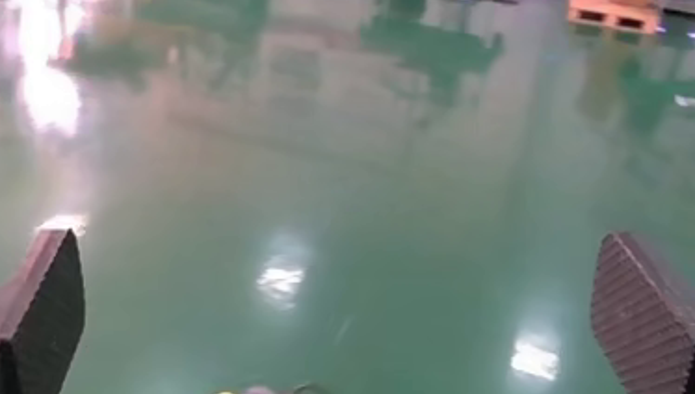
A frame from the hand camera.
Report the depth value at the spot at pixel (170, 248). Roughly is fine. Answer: 203 cm.
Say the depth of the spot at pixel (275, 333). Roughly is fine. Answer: 183 cm.
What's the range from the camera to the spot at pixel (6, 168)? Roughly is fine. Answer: 220 cm.
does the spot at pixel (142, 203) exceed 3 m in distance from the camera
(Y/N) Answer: N.
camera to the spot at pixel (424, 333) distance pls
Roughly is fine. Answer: 194 cm.
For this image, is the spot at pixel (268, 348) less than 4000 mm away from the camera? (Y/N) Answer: Y.
